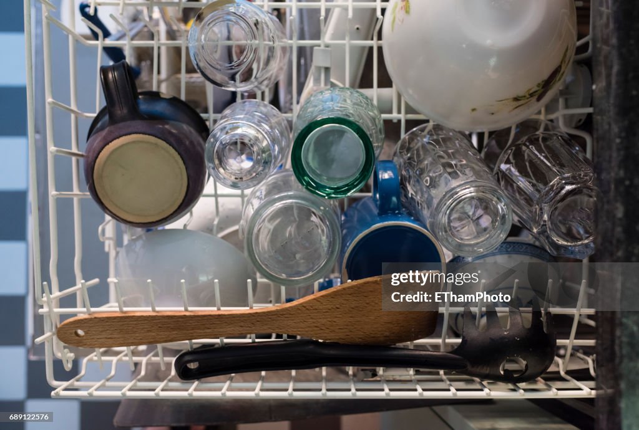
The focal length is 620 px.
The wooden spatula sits 49.7 cm from the camera.
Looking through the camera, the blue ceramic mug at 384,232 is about 48.0 cm away.
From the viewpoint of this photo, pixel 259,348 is 49.8 cm away.
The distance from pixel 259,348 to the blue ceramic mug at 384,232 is 13.9 cm.
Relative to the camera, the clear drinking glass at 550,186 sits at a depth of 50.3 cm.
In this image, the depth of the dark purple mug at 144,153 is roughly 49.5 cm.
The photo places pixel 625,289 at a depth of 39.7 cm.
